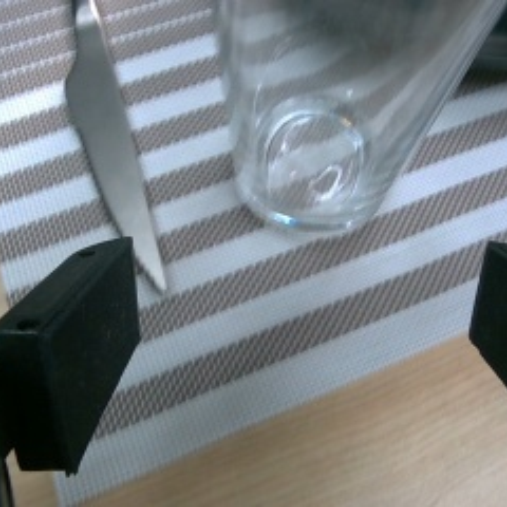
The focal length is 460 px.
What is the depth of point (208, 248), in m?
0.16
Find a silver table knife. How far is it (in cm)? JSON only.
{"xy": [98, 108], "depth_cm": 17.6}
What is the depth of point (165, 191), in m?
0.17
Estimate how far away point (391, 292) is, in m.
0.16
